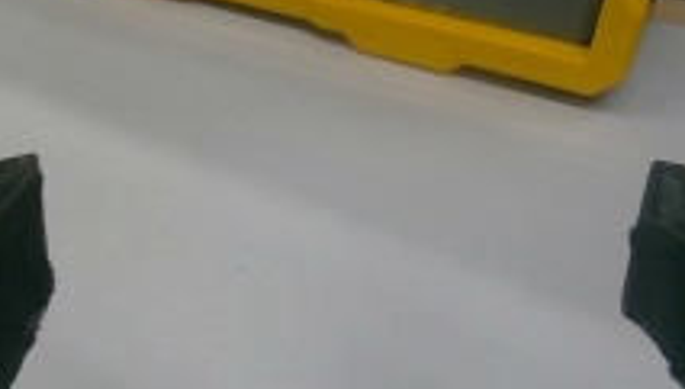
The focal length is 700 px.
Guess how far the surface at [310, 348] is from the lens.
0.212 metres
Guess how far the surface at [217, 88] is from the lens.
0.328 metres
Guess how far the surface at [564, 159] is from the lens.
0.296 metres
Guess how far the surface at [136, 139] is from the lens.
0.291 metres
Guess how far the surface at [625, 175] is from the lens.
0.290 metres
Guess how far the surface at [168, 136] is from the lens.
0.295 metres
